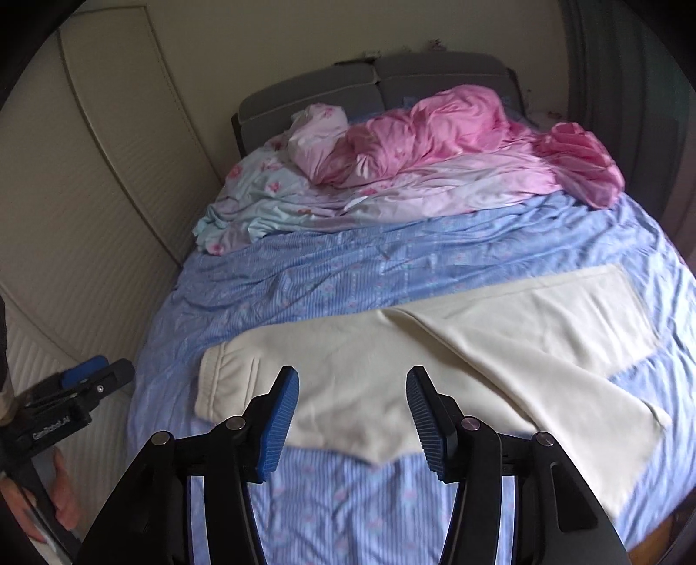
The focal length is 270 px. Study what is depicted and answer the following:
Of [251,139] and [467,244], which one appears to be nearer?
[467,244]

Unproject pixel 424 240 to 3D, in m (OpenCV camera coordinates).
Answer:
(0.152, -0.121, 0.533)

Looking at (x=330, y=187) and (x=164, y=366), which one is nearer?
(x=164, y=366)

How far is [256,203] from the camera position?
825 mm

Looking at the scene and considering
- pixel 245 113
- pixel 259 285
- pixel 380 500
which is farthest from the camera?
pixel 245 113

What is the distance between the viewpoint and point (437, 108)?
61.4cm

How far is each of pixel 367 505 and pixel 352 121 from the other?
63.98 inches

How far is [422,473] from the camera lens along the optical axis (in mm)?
308

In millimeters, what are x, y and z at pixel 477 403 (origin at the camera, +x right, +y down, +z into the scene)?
(178, 149, 327)

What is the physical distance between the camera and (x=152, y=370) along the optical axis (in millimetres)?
543

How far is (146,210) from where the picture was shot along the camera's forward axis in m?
1.13

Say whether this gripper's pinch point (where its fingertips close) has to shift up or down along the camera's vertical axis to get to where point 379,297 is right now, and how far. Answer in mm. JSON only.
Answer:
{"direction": "up", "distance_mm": 38}

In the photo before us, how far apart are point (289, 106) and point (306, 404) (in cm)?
164.4

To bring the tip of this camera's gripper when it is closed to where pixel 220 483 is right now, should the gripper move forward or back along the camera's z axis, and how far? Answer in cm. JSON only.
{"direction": "back", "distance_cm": 7.9}

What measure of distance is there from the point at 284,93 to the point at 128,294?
146.8cm

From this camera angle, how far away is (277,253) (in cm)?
66.9

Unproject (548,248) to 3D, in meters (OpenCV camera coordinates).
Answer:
(0.432, -0.110, 0.464)

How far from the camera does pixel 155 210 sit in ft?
3.95

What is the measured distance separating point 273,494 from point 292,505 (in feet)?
0.12

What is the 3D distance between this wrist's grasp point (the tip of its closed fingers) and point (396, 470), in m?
0.29

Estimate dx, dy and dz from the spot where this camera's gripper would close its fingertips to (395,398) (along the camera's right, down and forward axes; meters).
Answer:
(0.064, 0.115, 0.251)

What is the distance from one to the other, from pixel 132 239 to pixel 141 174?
1.332 feet

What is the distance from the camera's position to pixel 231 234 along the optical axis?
78.2 cm

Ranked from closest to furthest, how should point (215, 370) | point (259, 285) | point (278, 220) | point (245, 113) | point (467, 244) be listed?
point (215, 370)
point (467, 244)
point (259, 285)
point (278, 220)
point (245, 113)

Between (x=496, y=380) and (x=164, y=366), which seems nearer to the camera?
(x=496, y=380)

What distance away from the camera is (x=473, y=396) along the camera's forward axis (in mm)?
338

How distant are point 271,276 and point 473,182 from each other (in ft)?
1.80
